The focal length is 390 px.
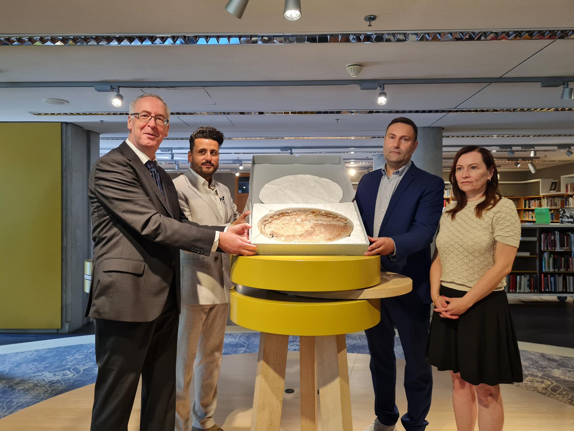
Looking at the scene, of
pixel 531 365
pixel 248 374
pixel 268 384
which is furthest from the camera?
pixel 531 365

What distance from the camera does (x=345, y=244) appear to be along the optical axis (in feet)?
4.01

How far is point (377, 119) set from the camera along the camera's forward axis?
5234mm

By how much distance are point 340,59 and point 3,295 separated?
16.6ft

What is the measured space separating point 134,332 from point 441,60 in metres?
2.92

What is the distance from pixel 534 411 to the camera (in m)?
2.31

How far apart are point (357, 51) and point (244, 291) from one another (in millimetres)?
2216

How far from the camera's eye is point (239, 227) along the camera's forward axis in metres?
1.40

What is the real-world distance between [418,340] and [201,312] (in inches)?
41.3

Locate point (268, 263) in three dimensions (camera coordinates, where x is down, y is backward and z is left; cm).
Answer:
(14, -114, 5)

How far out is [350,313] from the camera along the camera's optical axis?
1191 millimetres

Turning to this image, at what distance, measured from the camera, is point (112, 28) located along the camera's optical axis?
252 cm

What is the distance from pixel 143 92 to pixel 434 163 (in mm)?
4070

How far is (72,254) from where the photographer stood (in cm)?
515

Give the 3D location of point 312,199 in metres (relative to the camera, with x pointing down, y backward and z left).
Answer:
(-0.06, -1.50, -0.10)

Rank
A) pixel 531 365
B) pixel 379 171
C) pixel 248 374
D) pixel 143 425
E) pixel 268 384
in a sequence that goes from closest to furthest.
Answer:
pixel 268 384, pixel 143 425, pixel 379 171, pixel 248 374, pixel 531 365

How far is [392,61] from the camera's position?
3.09 meters

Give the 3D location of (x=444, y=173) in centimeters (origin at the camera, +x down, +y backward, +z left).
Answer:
(-136, -1258, -511)

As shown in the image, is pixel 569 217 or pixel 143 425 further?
pixel 569 217

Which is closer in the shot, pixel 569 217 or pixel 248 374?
pixel 248 374

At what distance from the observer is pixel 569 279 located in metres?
6.31

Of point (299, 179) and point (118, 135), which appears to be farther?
point (118, 135)

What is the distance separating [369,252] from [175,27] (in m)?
2.06
